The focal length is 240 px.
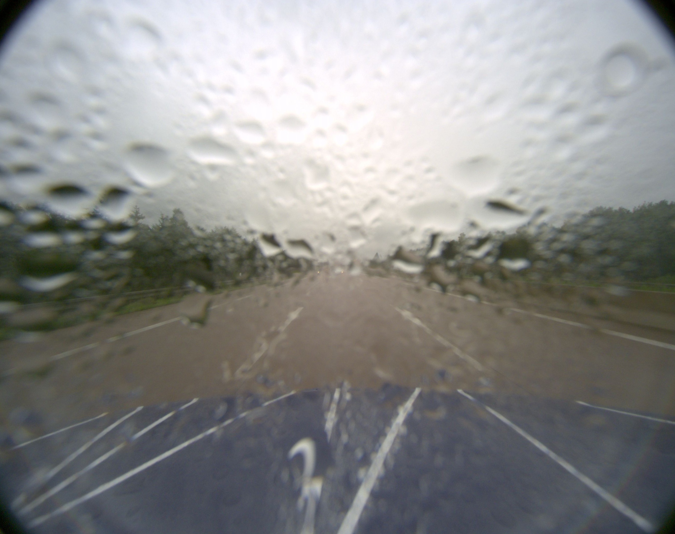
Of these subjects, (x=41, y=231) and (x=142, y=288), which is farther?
(x=41, y=231)

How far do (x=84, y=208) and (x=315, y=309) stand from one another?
48317 mm

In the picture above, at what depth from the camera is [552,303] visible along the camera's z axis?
7514 millimetres

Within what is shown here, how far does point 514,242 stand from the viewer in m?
73.8

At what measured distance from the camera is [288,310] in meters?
9.54

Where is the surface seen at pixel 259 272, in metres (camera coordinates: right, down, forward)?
(-20.96, 0.72, 62.76)

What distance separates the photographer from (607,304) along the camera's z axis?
6.04 metres

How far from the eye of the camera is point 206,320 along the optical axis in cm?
810

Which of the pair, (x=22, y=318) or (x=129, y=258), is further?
(x=129, y=258)

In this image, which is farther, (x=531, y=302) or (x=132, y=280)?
(x=132, y=280)

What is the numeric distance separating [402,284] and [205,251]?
36.0m

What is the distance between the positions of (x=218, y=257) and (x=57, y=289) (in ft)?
73.3

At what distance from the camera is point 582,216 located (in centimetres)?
5641

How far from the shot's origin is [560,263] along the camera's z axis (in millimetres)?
57117

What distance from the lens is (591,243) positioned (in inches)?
2038

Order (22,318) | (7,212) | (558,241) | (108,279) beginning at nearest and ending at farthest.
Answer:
1. (22,318)
2. (108,279)
3. (7,212)
4. (558,241)

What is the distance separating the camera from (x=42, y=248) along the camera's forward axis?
21636 mm

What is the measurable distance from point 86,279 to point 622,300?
34.5m

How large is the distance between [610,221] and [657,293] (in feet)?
220

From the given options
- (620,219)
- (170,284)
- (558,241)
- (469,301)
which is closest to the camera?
(469,301)

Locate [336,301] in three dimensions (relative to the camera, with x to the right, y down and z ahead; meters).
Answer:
(-0.10, 1.53, 11.63)

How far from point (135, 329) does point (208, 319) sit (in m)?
1.95

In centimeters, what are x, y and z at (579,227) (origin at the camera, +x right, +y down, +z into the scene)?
(5691, -996, 5602)
